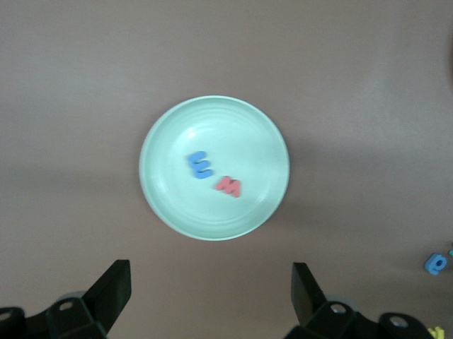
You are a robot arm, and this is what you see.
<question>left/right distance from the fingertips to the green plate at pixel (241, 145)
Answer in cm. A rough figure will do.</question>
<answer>Right by 3 centimeters</answer>
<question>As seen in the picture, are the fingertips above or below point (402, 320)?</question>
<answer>Above</answer>
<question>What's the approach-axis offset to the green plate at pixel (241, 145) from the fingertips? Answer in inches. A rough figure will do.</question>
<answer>9 inches</answer>
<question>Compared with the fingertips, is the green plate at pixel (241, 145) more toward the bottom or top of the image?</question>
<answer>Top</answer>
